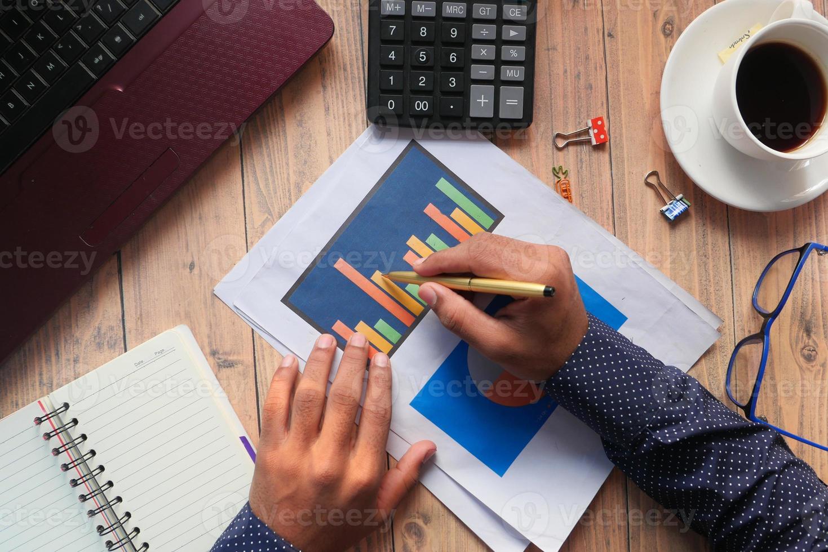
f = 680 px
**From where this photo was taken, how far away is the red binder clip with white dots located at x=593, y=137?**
About 51.9 centimetres

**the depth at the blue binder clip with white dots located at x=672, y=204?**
About 51.7 centimetres

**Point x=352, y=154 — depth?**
About 52.0 centimetres

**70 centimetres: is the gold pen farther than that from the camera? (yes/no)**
No

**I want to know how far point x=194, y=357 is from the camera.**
About 52.0 centimetres

